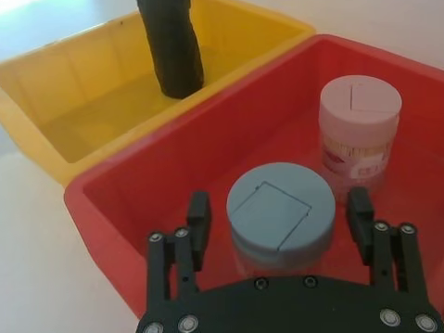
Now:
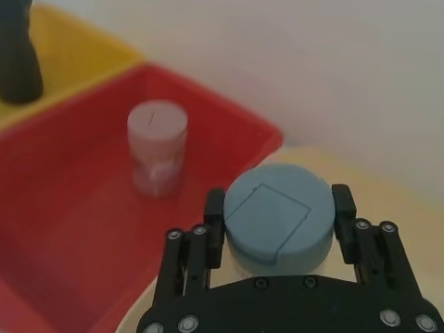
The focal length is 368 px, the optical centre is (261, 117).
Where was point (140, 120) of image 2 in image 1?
[337, 101]
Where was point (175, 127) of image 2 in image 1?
[387, 108]
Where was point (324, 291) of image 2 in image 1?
on the gripper
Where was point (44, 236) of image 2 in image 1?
[227, 251]
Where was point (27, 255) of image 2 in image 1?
[211, 274]
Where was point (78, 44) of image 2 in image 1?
[235, 26]
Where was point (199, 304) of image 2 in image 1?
on the gripper
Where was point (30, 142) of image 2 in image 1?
[203, 135]
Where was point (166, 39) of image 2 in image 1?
[332, 8]
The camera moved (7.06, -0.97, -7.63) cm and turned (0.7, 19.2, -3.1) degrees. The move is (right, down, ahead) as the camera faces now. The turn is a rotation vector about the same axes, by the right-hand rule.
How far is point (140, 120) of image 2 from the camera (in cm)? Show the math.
In image 1: (337, 101)
Lens distortion: small
Without the rotation = (337, 101) rotated by (-0.7, -19.2, 3.1) degrees = (213, 106)
Disparity in x = 213 - 140 = 73 px
Pixels from centre = 213 - 261 = -48 px
Depth = (focal length * move right - pixels from centre * move ahead) / disparity = (368 * 7.06 - (-48) * (-7.63)) / 73 = (2598.08 - 366.24) / 73 = 2231.84 / 73 = 30.6 cm
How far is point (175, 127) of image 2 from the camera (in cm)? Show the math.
In image 1: (387, 108)
Lens distortion: small
Without the rotation = (387, 108) rotated by (-0.7, -19.2, 3.1) degrees = (259, 116)
Disparity in x = 259 - 175 = 84 px
Pixels from centre = 259 - 261 = -2 px
Depth = (focal length * move right - pixels from centre * move ahead) / disparity = (368 * 7.06 - (-2) * (-7.63)) / 84 = (2598.08 - 15.26) / 84 = 2582.82 / 84 = 30.7 cm
